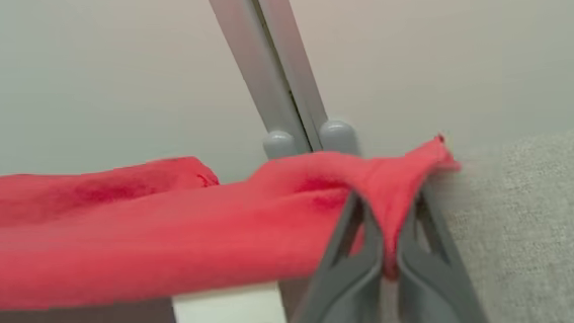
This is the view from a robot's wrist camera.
- Depth-wise, pixel (546, 33) or pixel (484, 261): which comes first?
= pixel (484, 261)
- Tell me the distance from the camera to pixel (254, 107). [centimetres]
= 57.8
- Are the camera and pixel (547, 10) separated by more than 28 cm? (Y/N)
= Y
- Looking at this photo, what's the depth of pixel (355, 72) in centimetres?
= 52.4
- What is the distance between the camera and pixel (343, 22) in centimetres?
= 49.4
- Camera distance of pixel (295, 64) in centimetres?
= 53.6
